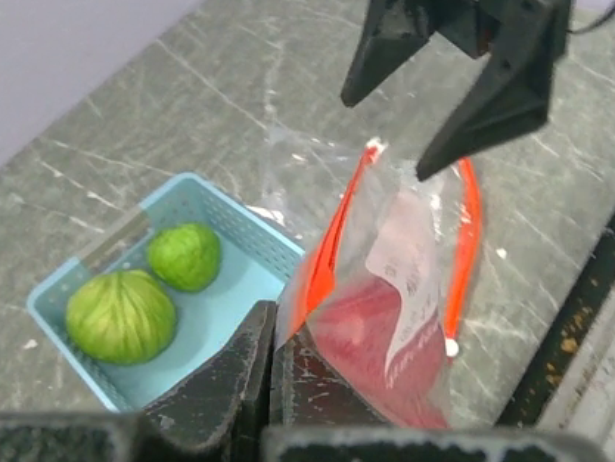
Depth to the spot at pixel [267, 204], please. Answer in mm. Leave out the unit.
673
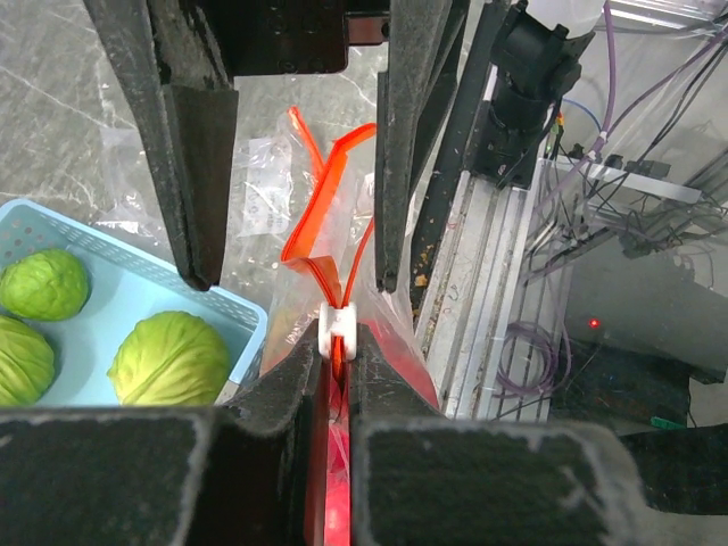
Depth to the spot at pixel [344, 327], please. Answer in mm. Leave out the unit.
110
